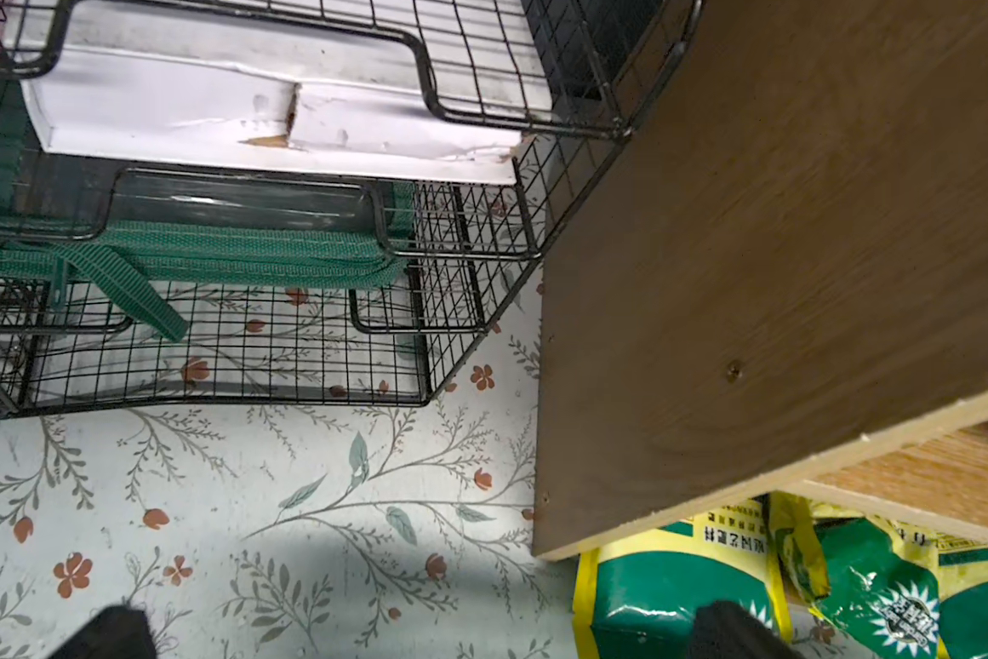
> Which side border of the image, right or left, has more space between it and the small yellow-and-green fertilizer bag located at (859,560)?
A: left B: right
A
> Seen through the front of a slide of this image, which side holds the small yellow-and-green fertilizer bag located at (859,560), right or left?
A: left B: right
B
